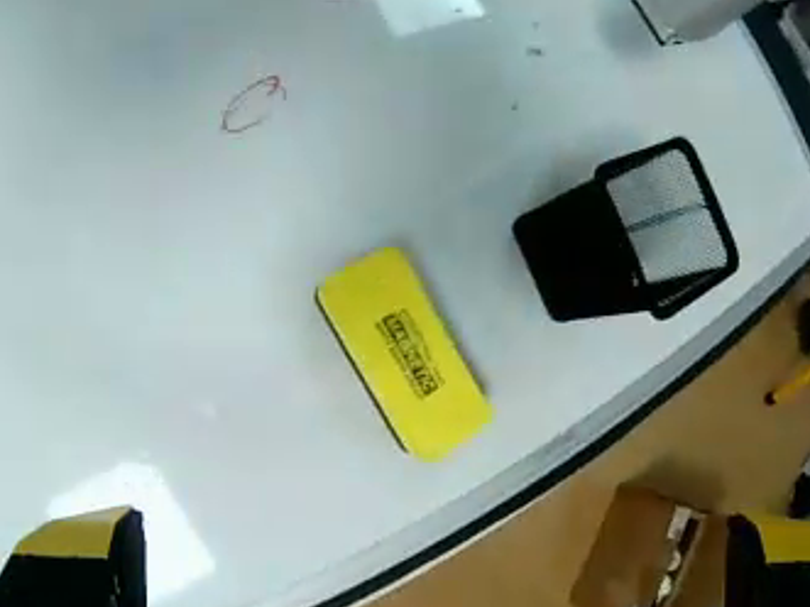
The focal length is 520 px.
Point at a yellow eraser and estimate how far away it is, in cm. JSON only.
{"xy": [382, 316], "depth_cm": 25.9}
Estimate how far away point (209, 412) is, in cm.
25.0
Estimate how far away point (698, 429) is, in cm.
133.1
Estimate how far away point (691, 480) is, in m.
1.308
